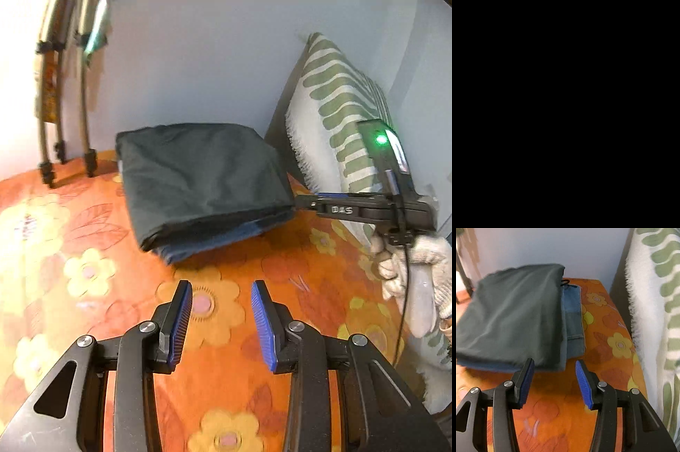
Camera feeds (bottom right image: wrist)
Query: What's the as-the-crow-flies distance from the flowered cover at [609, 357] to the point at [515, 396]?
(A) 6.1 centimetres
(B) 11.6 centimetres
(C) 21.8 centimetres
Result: (C)
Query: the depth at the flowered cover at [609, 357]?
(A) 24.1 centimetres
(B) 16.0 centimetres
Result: (A)
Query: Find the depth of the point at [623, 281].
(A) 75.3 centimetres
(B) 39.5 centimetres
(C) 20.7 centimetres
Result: (B)
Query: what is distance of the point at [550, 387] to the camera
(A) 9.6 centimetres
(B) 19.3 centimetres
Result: (B)
